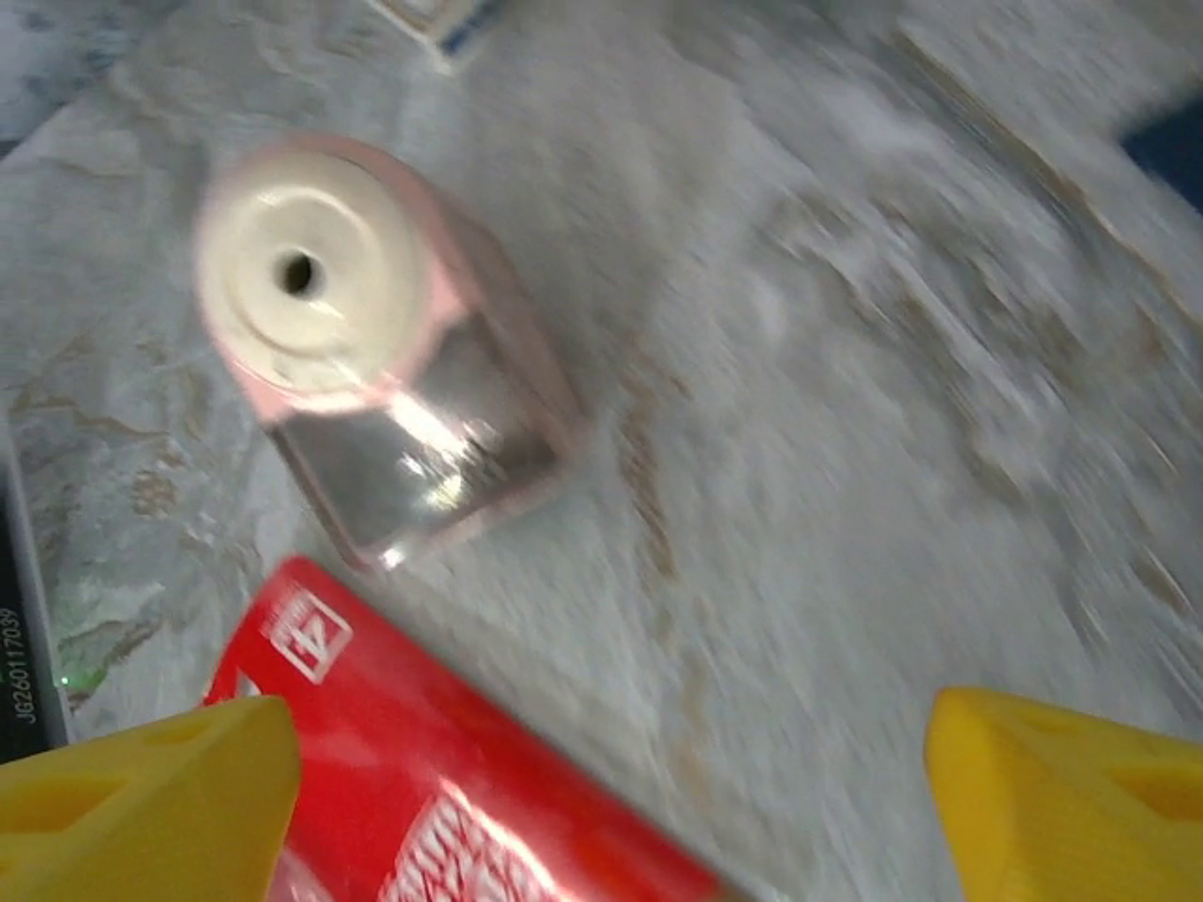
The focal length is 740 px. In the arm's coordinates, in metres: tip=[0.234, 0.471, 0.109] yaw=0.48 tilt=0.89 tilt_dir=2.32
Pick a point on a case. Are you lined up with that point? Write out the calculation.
Case: at (433, 799)
Going straight down, the gripper lands at: (729, 739)
Error right in the picture: about -0.072 m
Error up in the picture: about -0.012 m
Picture right, in the arm's axes = (cos(yaw), sin(yaw)) = (cos(0.48), sin(0.48)) = (0.887, 0.462)
Picture up, in the arm's axes = (-sin(yaw), cos(yaw)) = (-0.462, 0.887)
Move = error right * picture right + error up * picture up = -0.072 * (0.887, 0.462) + (-0.012) * (-0.462, 0.887) = (-0.058, -0.044) m
Target = tip + move = (0.234, 0.471) + (-0.058, -0.044) = (0.176, 0.427) m
Distance to move = sqrt((-0.058)^2 + (-0.044)^2) = 0.073 m
Lined up (within 0.02 m)? 0.073 >= 0.02, so no
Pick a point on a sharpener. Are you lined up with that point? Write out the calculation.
Sharpener: at (358, 320)
Going straight down, the gripper lands at: (729, 739)
Error right in the picture: about -0.054 m
Error up in the picture: about 0.076 m
Picture right, in the arm's axes = (cos(yaw), sin(yaw)) = (cos(0.48), sin(0.48)) = (0.887, 0.462)
Picture up, in the arm's axes = (-sin(yaw), cos(yaw)) = (-0.462, 0.887)
Move = error right * picture right + error up * picture up = -0.054 * (0.887, 0.462) + 0.076 * (-0.462, 0.887) = (-0.083, 0.042) m
Target = tip + move = (0.234, 0.471) + (-0.083, 0.042) = (0.151, 0.513) m
Distance to move = sqrt((-0.083)^2 + 0.042^2) = 0.093 m
Lined up (within 0.02 m)? 0.093 >= 0.02, so no
